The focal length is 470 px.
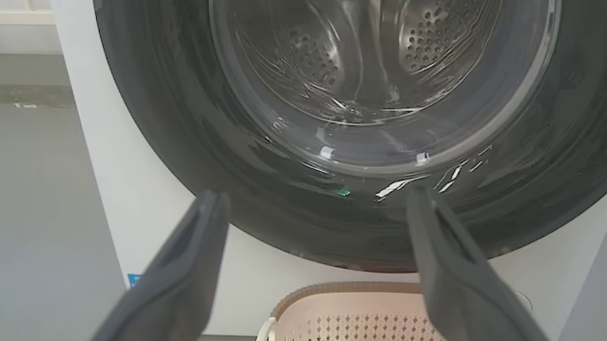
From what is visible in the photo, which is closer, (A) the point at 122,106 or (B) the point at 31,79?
(A) the point at 122,106

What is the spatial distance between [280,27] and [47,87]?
41.69 inches

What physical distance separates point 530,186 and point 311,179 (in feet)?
0.723

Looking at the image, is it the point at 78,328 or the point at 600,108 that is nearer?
the point at 600,108

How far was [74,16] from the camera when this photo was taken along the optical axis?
441 millimetres

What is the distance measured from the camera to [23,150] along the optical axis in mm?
1163

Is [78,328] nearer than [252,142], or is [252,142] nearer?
[252,142]

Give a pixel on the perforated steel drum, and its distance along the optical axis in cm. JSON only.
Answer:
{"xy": [375, 32], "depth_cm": 47.1}

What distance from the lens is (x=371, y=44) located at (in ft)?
1.569

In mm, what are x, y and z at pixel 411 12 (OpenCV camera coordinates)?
(108, -156, 454)

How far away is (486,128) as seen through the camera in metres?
0.470

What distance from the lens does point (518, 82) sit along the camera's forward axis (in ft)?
1.453

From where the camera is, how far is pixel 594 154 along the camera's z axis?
0.420 metres

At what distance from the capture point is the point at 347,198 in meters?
0.494

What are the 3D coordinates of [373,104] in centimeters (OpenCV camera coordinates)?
(7.8, -7.2, 51.0)

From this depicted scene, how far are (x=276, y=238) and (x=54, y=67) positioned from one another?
45.19 inches

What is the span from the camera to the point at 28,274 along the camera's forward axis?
2.691 ft
